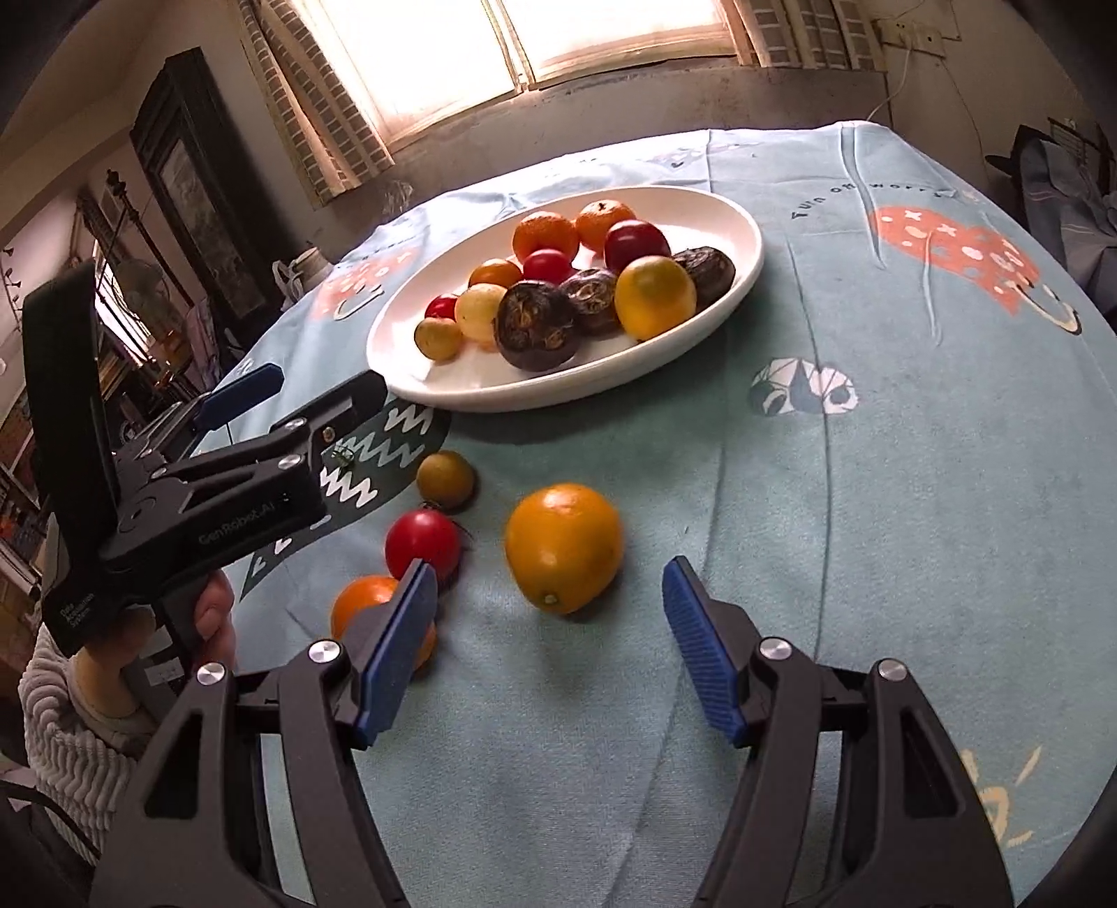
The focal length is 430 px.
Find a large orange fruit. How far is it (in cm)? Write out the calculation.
Pixel: (564, 537)
Edge pixels: (538, 491), (592, 599)
Size in pixels = √((592 - 538)² + (599 - 491)²) = 121 px
Actual size ≈ 3.7 cm
Distance from the camera = focal length · actual size / size in pixels = 430 · 3.7 / 121 = 13.1 cm
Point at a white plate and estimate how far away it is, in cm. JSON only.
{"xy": [498, 392], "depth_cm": 16.9}
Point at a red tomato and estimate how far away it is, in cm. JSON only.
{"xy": [420, 534], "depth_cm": 15.7}
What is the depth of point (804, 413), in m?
0.145
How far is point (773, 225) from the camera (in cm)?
23.3
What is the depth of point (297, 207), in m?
1.218
